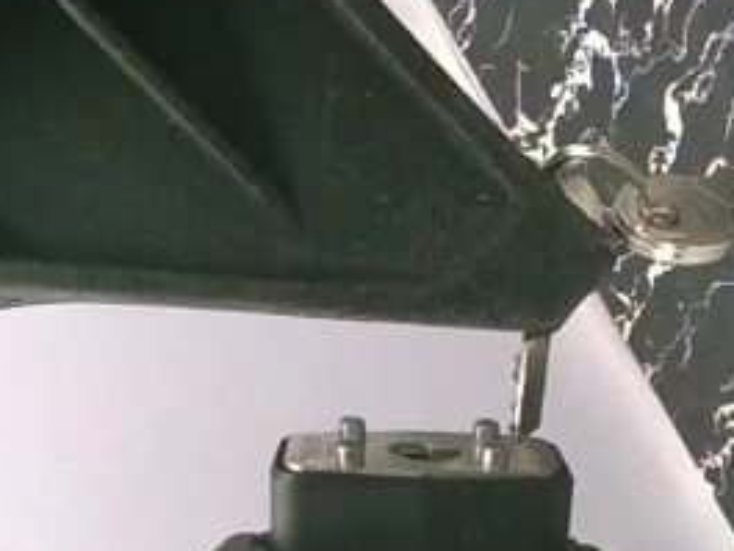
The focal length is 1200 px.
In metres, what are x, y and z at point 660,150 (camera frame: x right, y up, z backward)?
(0.188, 0.078, -0.769)

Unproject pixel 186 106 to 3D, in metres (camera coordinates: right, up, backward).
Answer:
(-0.020, 0.018, -0.136)

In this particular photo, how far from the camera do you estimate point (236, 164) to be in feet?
0.448

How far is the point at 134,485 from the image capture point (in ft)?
2.559

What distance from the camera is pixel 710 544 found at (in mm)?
830

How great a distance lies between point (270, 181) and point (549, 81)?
74.5 cm

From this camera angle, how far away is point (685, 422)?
0.828m

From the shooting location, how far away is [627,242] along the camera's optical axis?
14.0 cm

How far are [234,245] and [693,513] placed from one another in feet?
2.511

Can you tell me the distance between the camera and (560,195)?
5.38 inches

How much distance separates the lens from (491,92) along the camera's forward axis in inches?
37.04

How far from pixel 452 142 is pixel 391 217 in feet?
0.035

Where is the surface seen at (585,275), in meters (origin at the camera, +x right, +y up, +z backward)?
(0.025, 0.000, -0.137)

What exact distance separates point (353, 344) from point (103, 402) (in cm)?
17.7

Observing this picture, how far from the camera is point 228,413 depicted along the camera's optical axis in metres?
0.816

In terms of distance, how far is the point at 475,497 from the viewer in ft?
0.420

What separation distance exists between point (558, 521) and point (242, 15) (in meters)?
0.066
